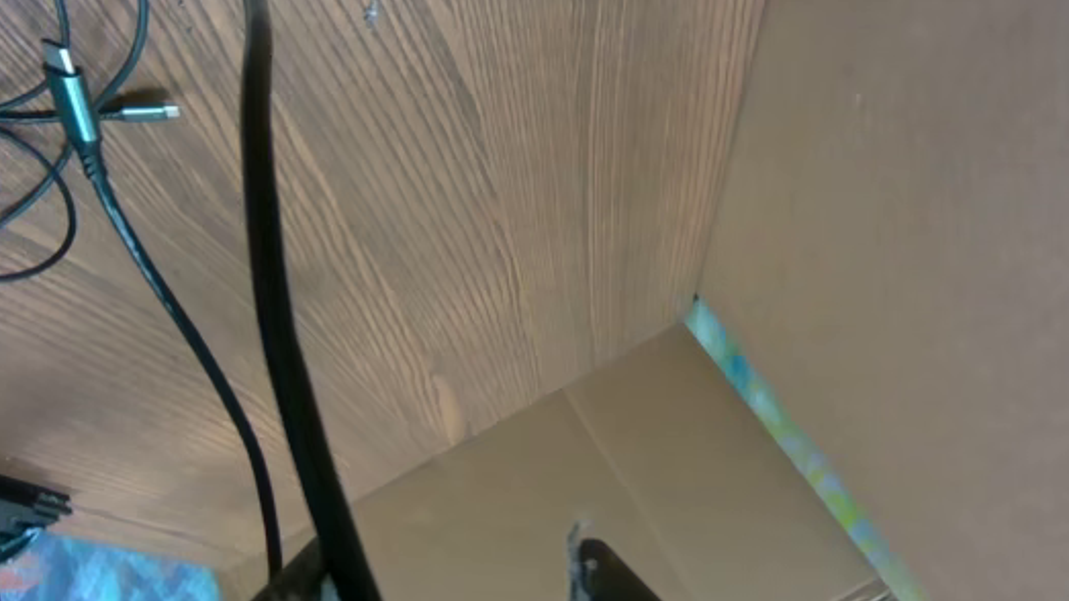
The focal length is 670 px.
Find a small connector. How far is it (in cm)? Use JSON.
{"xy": [66, 82], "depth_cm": 33.2}
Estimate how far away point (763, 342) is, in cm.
85.2
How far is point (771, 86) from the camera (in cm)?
58.1
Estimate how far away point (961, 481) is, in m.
0.606
